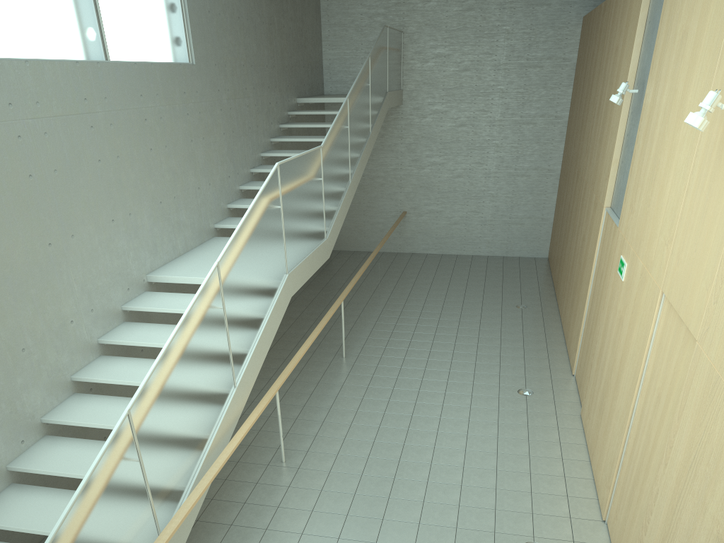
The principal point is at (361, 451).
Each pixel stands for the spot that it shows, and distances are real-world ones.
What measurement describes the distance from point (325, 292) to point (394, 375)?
3.74 meters

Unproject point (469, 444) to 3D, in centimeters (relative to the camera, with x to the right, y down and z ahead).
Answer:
(113, -7, 634)

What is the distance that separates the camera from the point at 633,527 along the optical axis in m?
4.36

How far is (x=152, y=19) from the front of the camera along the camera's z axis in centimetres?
604

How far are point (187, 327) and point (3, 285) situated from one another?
1567mm

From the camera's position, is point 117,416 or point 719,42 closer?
point 719,42

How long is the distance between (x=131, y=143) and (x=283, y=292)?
205cm

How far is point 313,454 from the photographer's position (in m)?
6.23

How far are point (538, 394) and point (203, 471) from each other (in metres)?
4.41

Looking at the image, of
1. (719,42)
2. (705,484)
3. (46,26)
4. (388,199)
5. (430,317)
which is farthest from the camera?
(388,199)

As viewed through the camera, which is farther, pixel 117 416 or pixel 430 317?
pixel 430 317

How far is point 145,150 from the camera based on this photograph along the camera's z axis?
608 cm

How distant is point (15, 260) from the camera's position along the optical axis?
456 cm

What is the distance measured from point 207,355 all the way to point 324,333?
484cm

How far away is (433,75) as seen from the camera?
1131 centimetres

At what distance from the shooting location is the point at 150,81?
6051 mm

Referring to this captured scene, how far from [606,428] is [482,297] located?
5639 mm

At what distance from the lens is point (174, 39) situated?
6.47 m

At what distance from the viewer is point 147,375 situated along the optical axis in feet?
12.1

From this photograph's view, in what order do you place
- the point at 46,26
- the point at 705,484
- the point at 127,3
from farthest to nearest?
the point at 127,3 → the point at 46,26 → the point at 705,484

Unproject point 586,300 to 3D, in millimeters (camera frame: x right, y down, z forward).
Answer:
(2692, -1804, 7203)

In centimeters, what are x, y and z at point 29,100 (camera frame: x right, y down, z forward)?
(-251, -265, 454)

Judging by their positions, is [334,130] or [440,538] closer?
[440,538]
